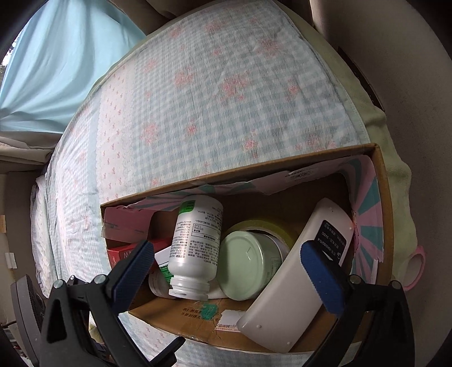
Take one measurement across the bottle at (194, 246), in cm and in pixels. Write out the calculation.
Physical size ≈ 4.7 cm
Edge pixels: (171, 244), (219, 250)
Size in the image = √((219 - 171)² + (250 - 244)²) = 48 px
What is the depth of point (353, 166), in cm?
12.3
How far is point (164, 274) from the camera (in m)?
0.19
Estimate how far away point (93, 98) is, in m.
0.42
